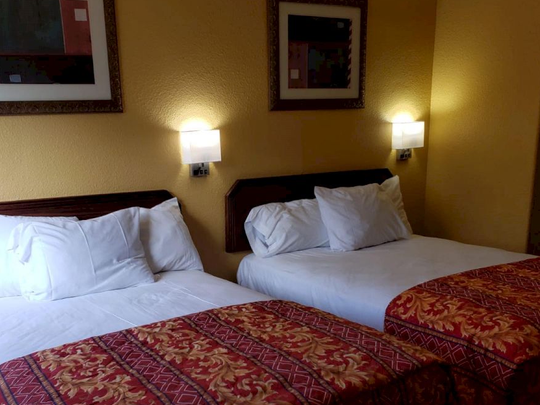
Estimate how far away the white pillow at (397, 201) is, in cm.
341.8
